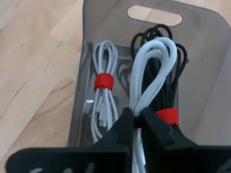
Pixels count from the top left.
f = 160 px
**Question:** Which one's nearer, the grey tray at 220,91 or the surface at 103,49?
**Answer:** The surface at 103,49 is closer to the camera.

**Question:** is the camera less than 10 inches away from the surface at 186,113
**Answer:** yes

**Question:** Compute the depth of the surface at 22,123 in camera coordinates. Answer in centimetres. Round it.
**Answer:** About 17 centimetres from the camera.

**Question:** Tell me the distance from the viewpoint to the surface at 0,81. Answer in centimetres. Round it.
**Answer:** I'd estimate 18 centimetres.

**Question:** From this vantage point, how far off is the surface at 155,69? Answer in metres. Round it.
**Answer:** Approximately 0.15 metres.

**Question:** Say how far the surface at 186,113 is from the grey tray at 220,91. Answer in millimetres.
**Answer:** Around 68 millimetres, point to point.

